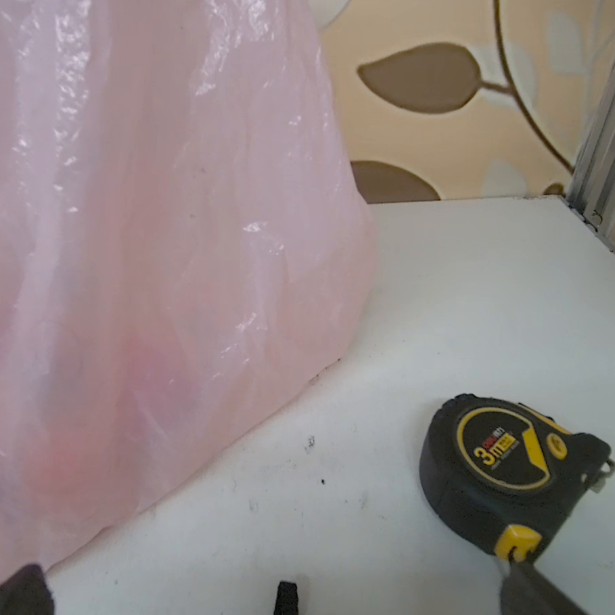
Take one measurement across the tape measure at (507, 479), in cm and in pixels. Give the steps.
Actual span ≈ 6.1 cm
Edges: (478, 548), (537, 412)
Apparent span = √((537 − 478)² + (548 − 412)²) = 148 px
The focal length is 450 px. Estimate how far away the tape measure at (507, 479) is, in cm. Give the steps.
Distance from the camera = focal length × actual span / apparent span = 450 × 6.1 / 148 = 18.5 cm
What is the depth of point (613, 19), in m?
0.372
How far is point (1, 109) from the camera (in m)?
0.116
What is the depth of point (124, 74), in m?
0.125
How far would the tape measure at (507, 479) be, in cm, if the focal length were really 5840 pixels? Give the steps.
Distance from the camera = focal length × actual span / apparent span = 5840 × 6.1 / 148 = 240.7 cm
